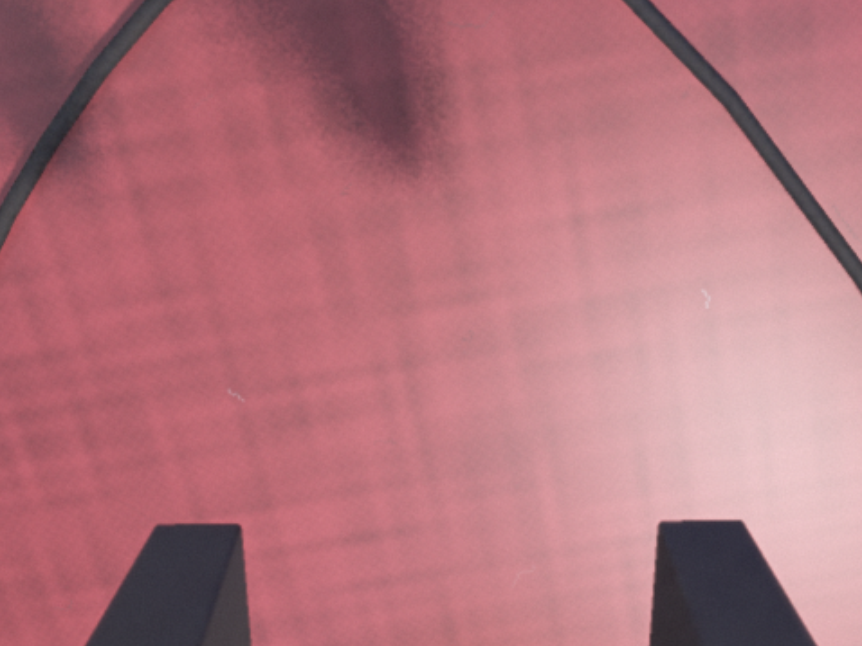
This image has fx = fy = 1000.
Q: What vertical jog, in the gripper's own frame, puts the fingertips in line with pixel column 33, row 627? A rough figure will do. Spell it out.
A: six centimetres down
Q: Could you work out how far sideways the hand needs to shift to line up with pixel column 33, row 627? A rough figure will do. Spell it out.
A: eight centimetres left
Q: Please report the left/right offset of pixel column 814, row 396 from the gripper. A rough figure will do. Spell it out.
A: seven centimetres right
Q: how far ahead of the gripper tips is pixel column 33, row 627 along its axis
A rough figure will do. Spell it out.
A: seven centimetres
